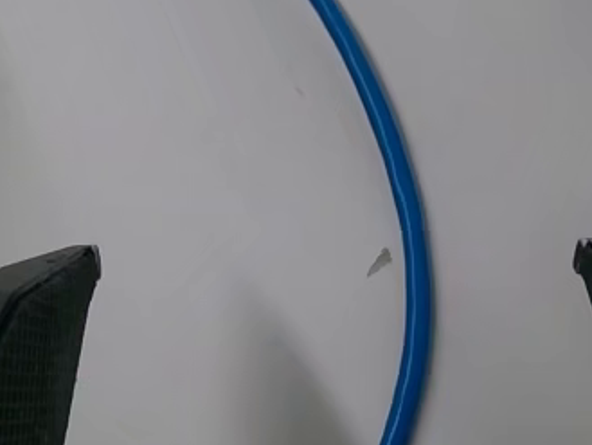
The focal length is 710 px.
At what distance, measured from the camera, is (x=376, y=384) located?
143mm

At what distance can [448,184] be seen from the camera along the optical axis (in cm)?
15.4

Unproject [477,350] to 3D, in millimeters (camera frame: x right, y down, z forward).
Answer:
(35, 25, 139)

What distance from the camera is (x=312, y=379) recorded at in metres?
0.15

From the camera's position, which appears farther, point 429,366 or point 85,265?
point 429,366

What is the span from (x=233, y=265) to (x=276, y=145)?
31 mm

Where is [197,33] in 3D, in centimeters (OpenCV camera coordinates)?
(-2.6, -5.0, 18.6)

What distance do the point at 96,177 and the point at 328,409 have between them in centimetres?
8.3

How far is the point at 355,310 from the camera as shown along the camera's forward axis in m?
0.15

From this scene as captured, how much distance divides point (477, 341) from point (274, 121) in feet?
0.23

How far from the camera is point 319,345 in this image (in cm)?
14.9

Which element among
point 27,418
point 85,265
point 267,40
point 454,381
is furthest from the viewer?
point 267,40

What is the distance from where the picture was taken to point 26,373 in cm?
7.4

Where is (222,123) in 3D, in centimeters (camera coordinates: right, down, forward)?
(-1.8, -2.4, 17.4)

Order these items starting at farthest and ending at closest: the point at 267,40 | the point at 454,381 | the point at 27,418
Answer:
the point at 267,40 → the point at 454,381 → the point at 27,418

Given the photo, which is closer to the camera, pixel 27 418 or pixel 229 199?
pixel 27 418

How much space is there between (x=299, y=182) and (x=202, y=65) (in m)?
0.04

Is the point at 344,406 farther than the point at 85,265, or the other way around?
the point at 344,406

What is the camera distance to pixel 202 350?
0.507 feet

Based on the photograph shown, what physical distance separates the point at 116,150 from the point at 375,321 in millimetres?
80

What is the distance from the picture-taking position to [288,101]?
171mm

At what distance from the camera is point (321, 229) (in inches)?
6.21

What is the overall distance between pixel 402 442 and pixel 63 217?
0.10 m
